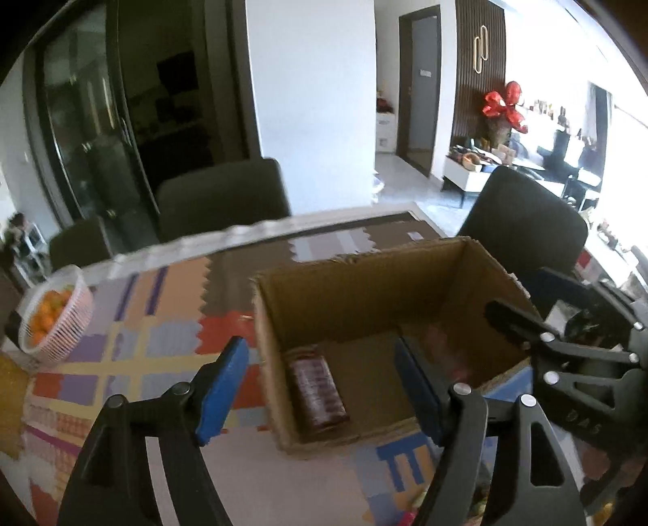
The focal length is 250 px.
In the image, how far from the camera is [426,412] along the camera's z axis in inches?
2.97

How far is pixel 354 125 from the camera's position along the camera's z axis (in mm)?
1094

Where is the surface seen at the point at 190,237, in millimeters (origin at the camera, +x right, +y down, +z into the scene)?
(-309, -89, 526)

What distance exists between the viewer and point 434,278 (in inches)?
10.41

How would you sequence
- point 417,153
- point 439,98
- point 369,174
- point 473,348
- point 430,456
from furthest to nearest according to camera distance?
point 417,153
point 439,98
point 369,174
point 473,348
point 430,456

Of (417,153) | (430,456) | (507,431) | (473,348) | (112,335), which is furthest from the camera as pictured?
(417,153)

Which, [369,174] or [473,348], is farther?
[369,174]

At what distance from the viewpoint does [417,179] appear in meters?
2.487

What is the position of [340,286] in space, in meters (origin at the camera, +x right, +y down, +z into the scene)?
(0.019, 0.011, 0.236)

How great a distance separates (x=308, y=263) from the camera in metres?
0.214

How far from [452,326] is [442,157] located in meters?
2.450

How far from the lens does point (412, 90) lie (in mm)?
2454

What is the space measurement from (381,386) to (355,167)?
4.062ft

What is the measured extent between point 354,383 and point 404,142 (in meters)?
3.554

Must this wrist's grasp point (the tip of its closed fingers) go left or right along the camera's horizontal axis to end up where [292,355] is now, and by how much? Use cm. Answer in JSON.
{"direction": "left", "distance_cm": 3.4}

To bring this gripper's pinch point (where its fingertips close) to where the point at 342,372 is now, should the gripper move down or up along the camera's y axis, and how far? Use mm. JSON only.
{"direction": "down", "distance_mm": 82}

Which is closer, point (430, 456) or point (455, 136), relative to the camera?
point (430, 456)

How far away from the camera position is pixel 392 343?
1.016 feet

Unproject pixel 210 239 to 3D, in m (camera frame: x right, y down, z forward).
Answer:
(-0.247, -0.081, 0.515)

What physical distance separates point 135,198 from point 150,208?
0.128 metres

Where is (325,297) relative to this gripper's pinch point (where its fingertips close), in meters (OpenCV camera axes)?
(0.004, -0.014, 0.111)

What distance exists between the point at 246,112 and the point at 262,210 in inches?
27.33

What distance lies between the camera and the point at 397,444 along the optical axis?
22.1 cm

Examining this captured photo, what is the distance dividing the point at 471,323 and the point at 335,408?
18.5 centimetres

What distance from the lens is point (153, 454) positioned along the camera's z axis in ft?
0.652

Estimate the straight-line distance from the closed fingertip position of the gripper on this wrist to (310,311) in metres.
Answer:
0.122

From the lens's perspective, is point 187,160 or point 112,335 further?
point 187,160
